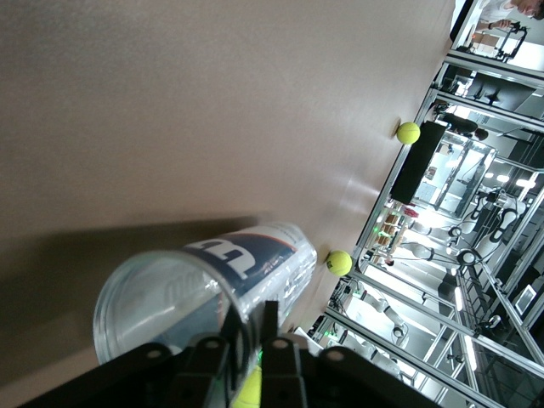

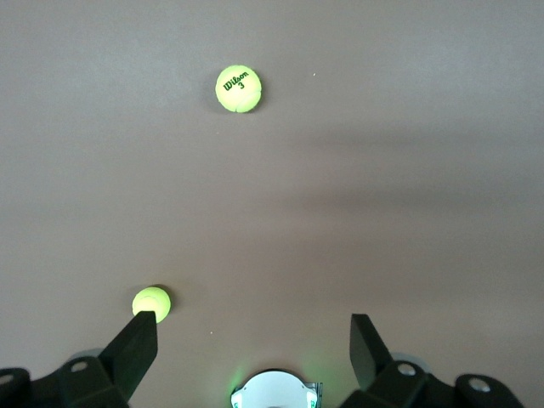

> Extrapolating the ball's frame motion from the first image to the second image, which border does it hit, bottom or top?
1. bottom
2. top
2
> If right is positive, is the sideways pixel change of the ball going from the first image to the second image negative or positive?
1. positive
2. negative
2
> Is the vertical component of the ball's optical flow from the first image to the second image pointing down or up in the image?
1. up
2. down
1
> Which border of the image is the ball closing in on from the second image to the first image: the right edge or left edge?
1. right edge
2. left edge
1
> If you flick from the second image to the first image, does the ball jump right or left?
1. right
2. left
1
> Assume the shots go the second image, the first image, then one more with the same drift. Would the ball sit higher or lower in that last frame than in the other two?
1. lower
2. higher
1
